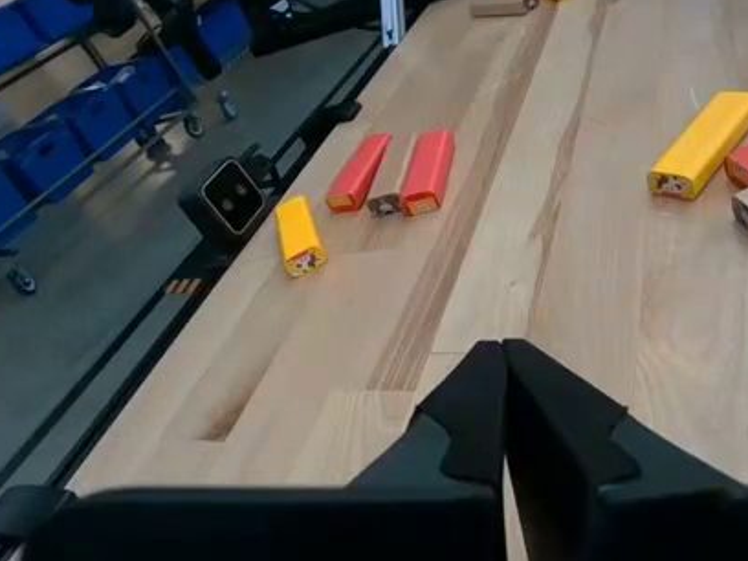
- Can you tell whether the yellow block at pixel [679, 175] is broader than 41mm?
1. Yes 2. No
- 2
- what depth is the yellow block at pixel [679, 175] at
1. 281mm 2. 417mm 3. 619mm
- 1
